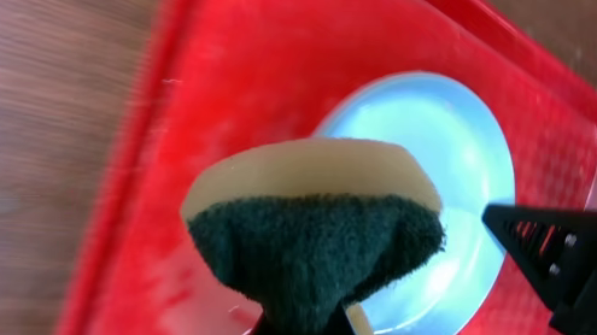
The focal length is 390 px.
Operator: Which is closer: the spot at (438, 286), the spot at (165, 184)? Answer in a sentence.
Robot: The spot at (165, 184) is in front.
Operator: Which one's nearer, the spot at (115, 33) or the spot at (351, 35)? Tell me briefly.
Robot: The spot at (115, 33), I think.
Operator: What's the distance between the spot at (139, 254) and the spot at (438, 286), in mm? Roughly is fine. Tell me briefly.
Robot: About 207 millimetres.
